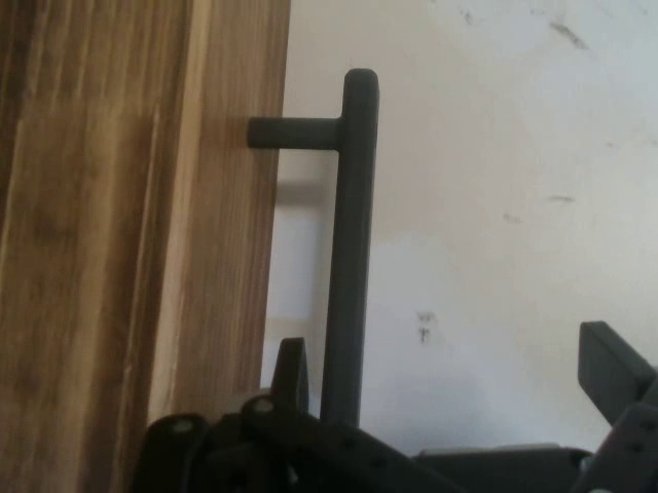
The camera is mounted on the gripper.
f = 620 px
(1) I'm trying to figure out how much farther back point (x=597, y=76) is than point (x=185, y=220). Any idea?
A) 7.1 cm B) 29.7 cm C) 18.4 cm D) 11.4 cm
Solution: D)
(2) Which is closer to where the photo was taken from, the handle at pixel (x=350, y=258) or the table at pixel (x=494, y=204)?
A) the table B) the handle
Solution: B)
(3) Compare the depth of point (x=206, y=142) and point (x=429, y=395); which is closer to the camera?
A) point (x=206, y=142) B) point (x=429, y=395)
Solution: A)
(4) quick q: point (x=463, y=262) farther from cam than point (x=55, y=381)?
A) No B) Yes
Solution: B)
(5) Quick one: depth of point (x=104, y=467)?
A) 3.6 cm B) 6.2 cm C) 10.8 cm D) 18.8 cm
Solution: D)
